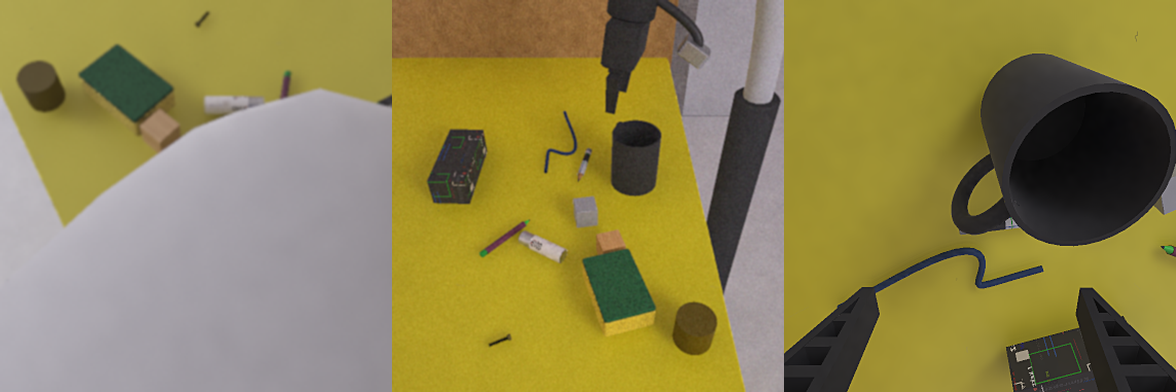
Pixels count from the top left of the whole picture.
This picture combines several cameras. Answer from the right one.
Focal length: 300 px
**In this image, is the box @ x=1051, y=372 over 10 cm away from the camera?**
yes

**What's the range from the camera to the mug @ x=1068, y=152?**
about 20.6 cm

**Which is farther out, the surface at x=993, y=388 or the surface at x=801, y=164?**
the surface at x=993, y=388

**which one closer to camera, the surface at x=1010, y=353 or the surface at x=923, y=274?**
the surface at x=923, y=274

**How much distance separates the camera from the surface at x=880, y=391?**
about 36.3 cm

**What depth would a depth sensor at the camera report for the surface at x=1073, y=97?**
about 10.3 cm

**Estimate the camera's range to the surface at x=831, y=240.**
about 24.3 cm

